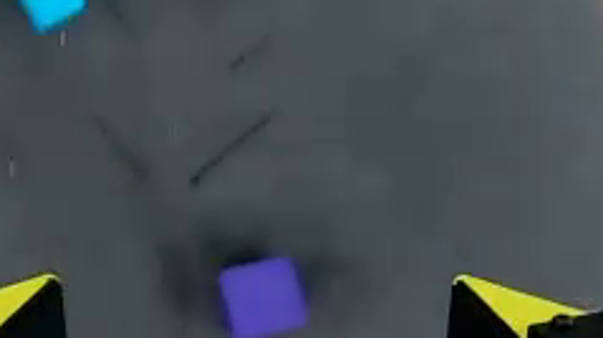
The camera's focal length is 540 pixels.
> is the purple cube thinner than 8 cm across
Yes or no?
Yes
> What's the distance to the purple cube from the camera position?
Approx. 20.5 cm
